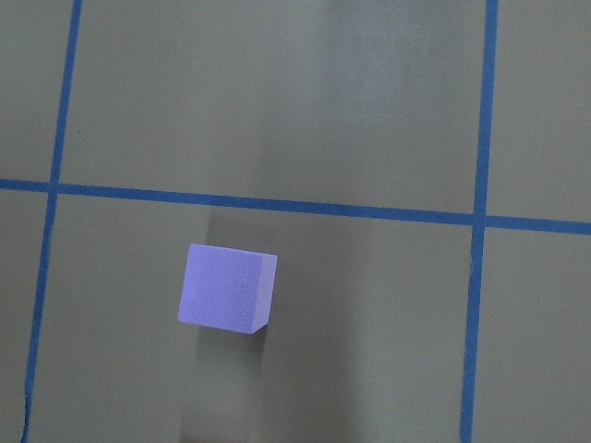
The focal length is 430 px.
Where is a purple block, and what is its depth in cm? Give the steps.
Position in the image: (228, 281)
Edges: (221, 327), (233, 249)
Size in the image = √((233 − 221)² + (327 − 249)²) = 79 px
True size ≈ 6.1 cm
Distance = focal length × true size / size in the image = 430 × 6.1 / 79 = 33.2 cm
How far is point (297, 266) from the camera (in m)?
0.383
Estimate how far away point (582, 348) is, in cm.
34.7
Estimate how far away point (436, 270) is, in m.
0.367
